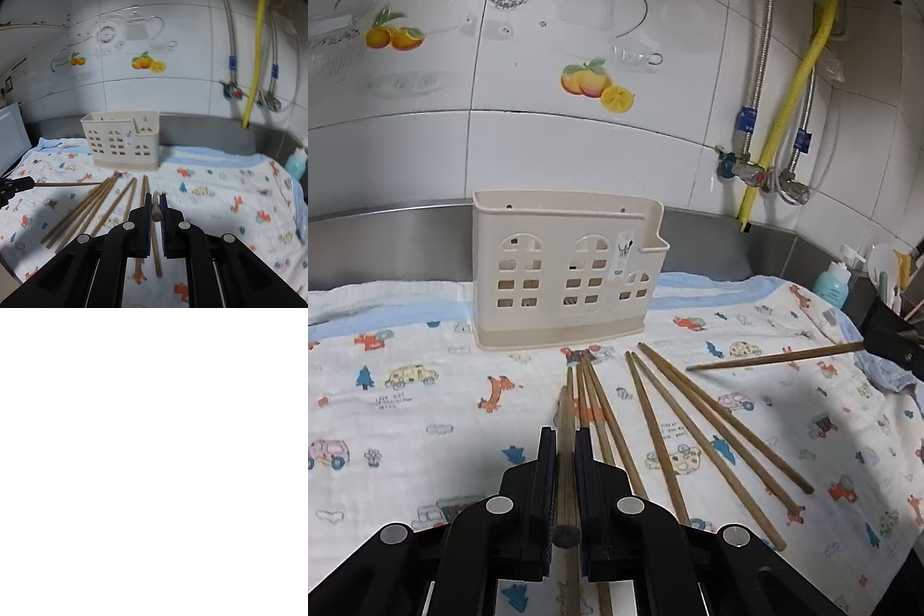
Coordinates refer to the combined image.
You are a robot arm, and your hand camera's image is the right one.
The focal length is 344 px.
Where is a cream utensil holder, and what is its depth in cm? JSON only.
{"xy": [563, 281], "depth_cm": 30.6}
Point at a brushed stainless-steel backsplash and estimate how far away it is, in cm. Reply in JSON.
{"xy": [313, 253], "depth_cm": 30.0}
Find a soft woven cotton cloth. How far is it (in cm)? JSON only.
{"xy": [341, 414], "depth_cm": 24.0}
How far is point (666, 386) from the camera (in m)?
0.33
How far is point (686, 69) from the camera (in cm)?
32.6
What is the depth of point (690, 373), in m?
0.35
